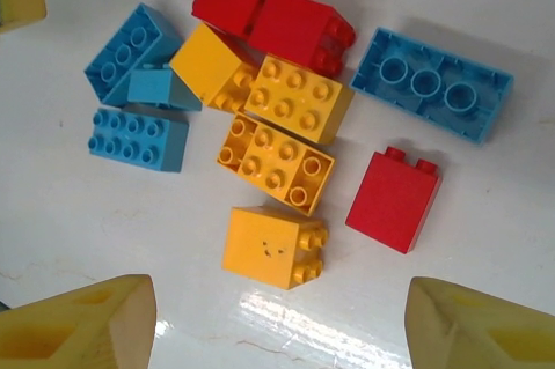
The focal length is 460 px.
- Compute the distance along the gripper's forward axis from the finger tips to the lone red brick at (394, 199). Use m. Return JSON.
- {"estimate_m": 0.105}
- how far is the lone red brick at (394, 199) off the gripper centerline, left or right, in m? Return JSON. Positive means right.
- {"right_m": 0.052}
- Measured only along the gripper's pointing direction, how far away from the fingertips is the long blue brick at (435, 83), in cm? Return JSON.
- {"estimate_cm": 12.5}
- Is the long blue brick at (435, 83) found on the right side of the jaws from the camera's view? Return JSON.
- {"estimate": true}
